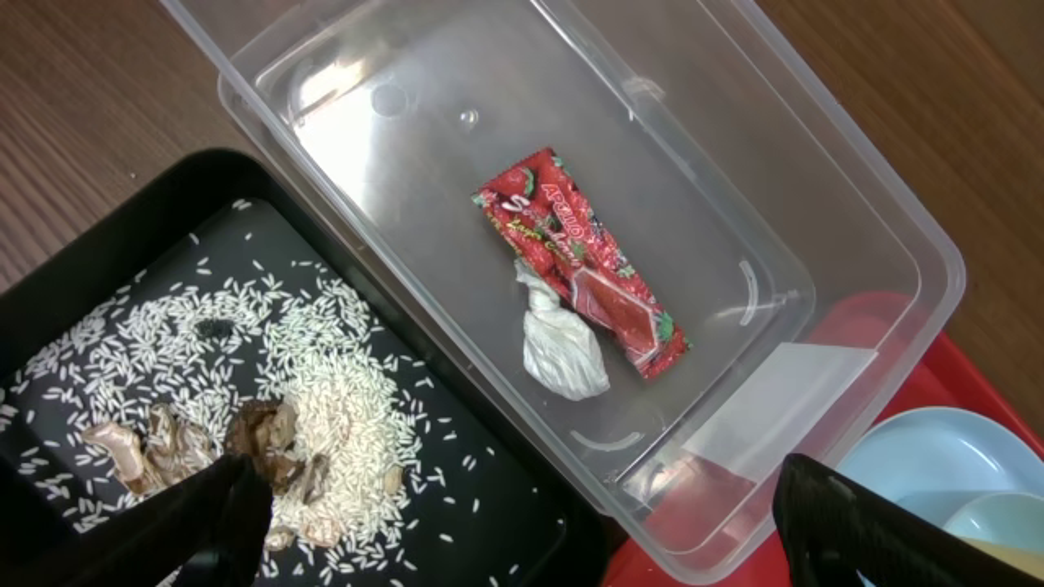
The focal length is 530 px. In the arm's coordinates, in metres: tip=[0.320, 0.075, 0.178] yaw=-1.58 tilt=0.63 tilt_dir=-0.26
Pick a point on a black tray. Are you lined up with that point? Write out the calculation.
Black tray: pixel (534, 529)
Going straight down, the gripper lands at: (457, 410)
Offset right in the picture ≈ 0.043 m
Offset up in the picture ≈ -0.062 m
Picture right, in the arm's axes = (cos(yaw), sin(yaw)) = (cos(-1.58), sin(-1.58)) = (-0.009, -1.000)
Picture up, in the arm's axes = (-sin(yaw), cos(yaw)) = (1.000, -0.009)
Move = offset right × picture right + offset up × picture up = 0.043 × (-0.009, -1.000) + (-0.062) × (1.000, -0.009) = (-0.062, -0.042) m
Target = tip + move = (0.320, 0.075) + (-0.062, -0.042) = (0.258, 0.033) m
Distance to move = √((-0.062)² + (-0.042)²) = 0.075 m
Lined up (within 0.02 m)? 0.075 ≥ 0.02, so no
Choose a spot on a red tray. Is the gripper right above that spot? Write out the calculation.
Red tray: pixel (948, 382)
Going straight down, the gripper lands at: (457, 410)
Offset right in the picture ≈ 0.313 m
Offset up in the picture ≈ 0.016 m
Picture right, in the arm's axes = (cos(yaw), sin(yaw)) = (cos(-1.58), sin(-1.58)) = (-0.009, -1.000)
Picture up, in the arm's axes = (-sin(yaw), cos(yaw)) = (1.000, -0.009)
Move = offset right × picture right + offset up × picture up = 0.313 × (-0.009, -1.000) + 0.016 × (1.000, -0.009) = (0.013, -0.313) m
Target = tip + move = (0.320, 0.075) + (0.013, -0.313) = (0.333, -0.238) m
Distance to move = √(0.013² + (-0.313)²) = 0.313 m
Lined up (within 0.02 m)? 0.313 ≥ 0.02, so no
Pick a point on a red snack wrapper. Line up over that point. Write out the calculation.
Red snack wrapper: pixel (534, 204)
Going straight down, the gripper lands at: (457, 410)
Offset right in the picture ≈ 0.037 m
Offset up in the picture ≈ 0.108 m
Picture right, in the arm's axes = (cos(yaw), sin(yaw)) = (cos(-1.58), sin(-1.58)) = (-0.009, -1.000)
Picture up, in the arm's axes = (-sin(yaw), cos(yaw)) = (1.000, -0.009)
Move = offset right × picture right + offset up × picture up = 0.037 × (-0.009, -1.000) + 0.108 × (1.000, -0.009) = (0.108, -0.038) m
Target = tip + move = (0.320, 0.075) + (0.108, -0.038) = (0.428, 0.037) m
Distance to move = √(0.108² + (-0.038)²) = 0.114 m
Lined up before the move (within 0.02 m)? 0.114 ≥ 0.02, so no
